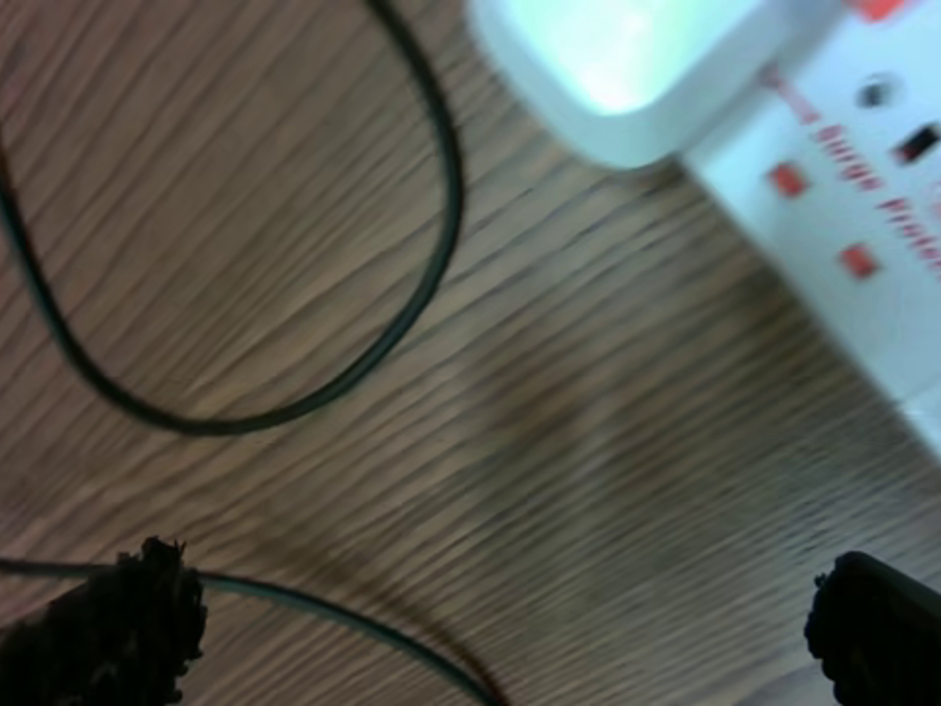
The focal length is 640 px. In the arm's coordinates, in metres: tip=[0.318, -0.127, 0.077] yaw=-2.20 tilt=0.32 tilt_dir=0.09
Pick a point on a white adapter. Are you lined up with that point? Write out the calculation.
White adapter: pixel (912, 153)
Going straight down, the gripper lands at: (587, 418)
Gap right in the image ~ 0.066 m
Gap up in the image ~ 0.067 m
Image right, in the arm's axes = (cos(yaw), sin(yaw)) = (cos(-2.20), sin(-2.20)) = (-0.589, -0.808)
Image up, in the arm's axes = (-sin(yaw), cos(yaw)) = (0.808, -0.589)
Move = gap right * image right + gap up * image up = 0.066 * (-0.589, -0.808) + 0.067 * (0.808, -0.589) = (0.015, -0.093) m
Goal = tip + move = (0.318, -0.127) + (0.015, -0.093) = (0.333, -0.220) m
Length of the move = sqrt(0.015**2 + (-0.093)**2) = 0.094 m
Lined up (within 0.02 m)? 0.094 >= 0.02, so no
